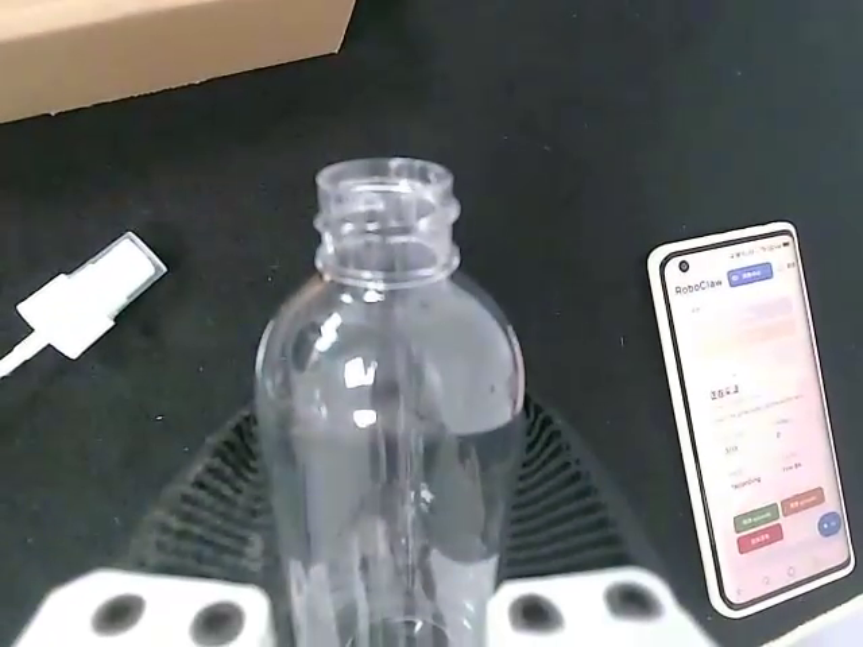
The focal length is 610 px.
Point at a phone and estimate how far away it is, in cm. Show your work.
Pixel: (749, 406)
Endpoints: (718, 234), (787, 598)
Size in the image = √((787 - 718)² + (598 - 234)²) = 370 px
True size ≈ 16.6 cm
Depth = focal length · true size / size in the image = 610 · 16.6 / 370 = 27.4 cm
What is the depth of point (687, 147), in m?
0.268
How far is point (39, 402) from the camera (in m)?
0.200
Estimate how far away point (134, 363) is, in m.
0.207
